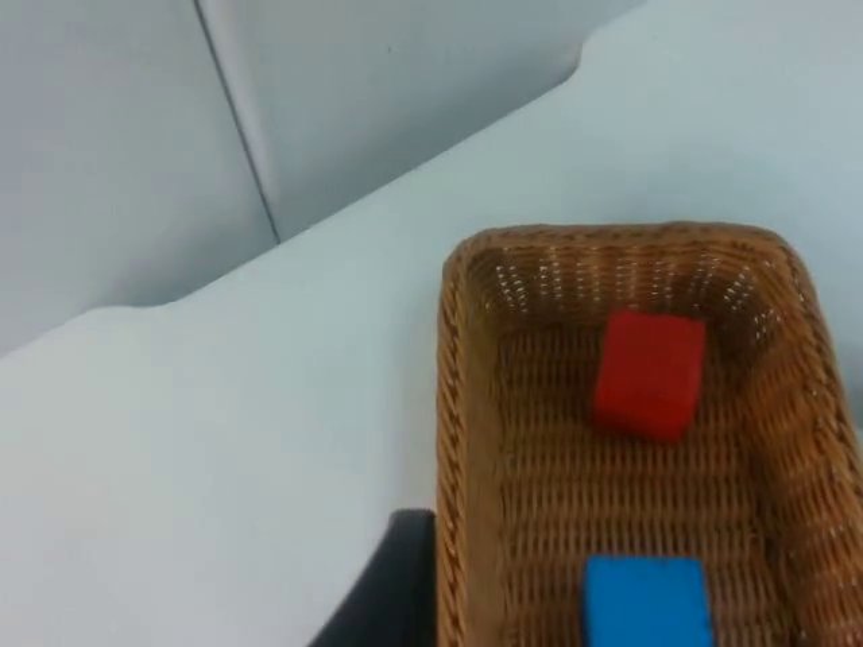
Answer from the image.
Suppose the wrist-camera picture is spun 180 degrees. Of the blue cube @ (642,600) or the red cube @ (645,396), which ends up closer to the image's bottom? Answer: the red cube
With pixel x increasing to the right, is the blue cube @ (642,600)'s x-coordinate minus the image centre's x negative or positive? Answer: positive
